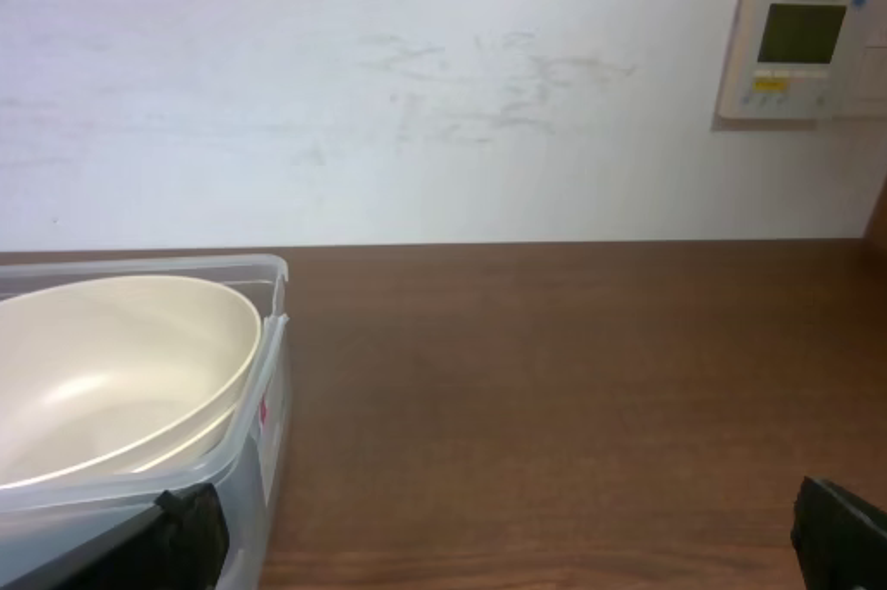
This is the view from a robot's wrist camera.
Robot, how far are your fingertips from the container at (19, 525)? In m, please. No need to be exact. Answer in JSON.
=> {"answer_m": 0.18}
